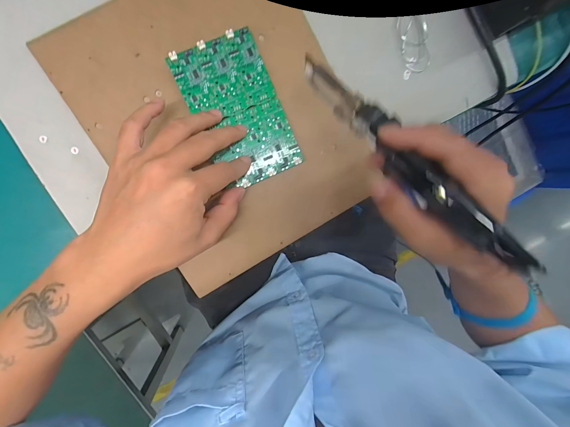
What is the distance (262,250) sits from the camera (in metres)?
0.290

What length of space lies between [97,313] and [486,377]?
336 mm

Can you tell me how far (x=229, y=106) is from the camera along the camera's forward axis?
0.263 meters

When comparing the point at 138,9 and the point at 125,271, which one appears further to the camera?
the point at 138,9

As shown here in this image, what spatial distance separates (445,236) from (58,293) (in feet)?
0.895

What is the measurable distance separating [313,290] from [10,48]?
1.347ft

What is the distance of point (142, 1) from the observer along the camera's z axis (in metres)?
0.250

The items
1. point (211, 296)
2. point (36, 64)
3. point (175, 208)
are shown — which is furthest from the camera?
point (211, 296)

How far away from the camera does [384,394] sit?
250mm

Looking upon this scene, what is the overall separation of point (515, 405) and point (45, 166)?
18.17 inches

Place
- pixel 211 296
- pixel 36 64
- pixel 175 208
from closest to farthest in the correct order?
pixel 175 208, pixel 36 64, pixel 211 296

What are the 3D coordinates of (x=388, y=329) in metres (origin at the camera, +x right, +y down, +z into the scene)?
(0.123, 0.137, 0.320)

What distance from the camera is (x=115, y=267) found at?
0.621ft

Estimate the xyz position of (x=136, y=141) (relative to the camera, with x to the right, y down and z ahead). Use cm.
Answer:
(-11.7, -5.7, 21.3)

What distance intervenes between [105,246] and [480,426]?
1.016 feet

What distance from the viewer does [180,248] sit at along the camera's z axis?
0.207 metres

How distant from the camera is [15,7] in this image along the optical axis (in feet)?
0.767

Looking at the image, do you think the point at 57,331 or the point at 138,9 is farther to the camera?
the point at 138,9

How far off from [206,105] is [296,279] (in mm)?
261

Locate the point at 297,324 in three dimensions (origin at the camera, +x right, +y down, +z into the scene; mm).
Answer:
(16, 142, 346)

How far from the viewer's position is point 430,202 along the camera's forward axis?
185 mm

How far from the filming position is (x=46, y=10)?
0.239 m

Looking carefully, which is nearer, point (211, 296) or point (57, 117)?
point (57, 117)
